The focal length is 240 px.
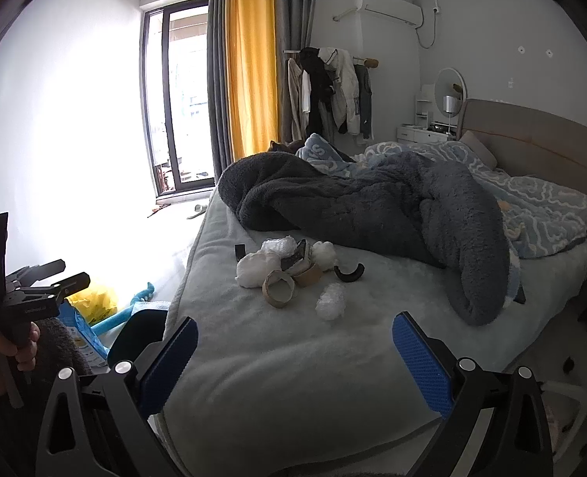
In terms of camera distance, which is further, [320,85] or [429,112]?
[429,112]

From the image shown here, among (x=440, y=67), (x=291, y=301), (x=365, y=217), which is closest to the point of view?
(x=291, y=301)

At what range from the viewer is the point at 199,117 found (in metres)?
2.113

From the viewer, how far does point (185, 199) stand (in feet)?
7.432

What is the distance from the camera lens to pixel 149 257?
52.88 inches

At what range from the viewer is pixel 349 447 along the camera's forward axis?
177 millimetres

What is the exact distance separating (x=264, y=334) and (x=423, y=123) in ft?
9.068

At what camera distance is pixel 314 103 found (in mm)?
1750

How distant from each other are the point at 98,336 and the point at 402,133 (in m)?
3.012

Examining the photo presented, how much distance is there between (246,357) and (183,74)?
2644 millimetres

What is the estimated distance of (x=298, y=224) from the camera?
1.742 feet

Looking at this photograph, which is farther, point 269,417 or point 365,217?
point 365,217

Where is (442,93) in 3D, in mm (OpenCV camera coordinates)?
(1558, -1542, 1813)

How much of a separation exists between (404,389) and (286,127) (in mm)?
1976

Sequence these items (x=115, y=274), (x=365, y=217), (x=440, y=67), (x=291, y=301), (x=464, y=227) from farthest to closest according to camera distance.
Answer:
(x=440, y=67)
(x=115, y=274)
(x=365, y=217)
(x=291, y=301)
(x=464, y=227)

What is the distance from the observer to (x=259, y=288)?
37.0cm

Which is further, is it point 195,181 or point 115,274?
point 195,181

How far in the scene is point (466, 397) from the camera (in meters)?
0.046

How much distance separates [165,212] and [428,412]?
92.84 inches

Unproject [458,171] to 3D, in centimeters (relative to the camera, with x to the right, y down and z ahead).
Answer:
(28.7, -11.9, 33.5)

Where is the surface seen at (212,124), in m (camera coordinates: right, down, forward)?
(-0.709, -1.008, 1.855)

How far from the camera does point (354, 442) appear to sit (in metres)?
0.178

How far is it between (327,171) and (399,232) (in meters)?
0.491
